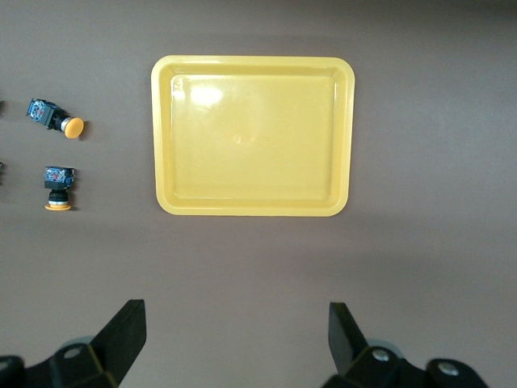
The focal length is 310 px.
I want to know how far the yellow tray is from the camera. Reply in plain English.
I'd say 55.2 centimeters.

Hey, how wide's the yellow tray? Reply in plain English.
Probably around 33.5 centimeters.

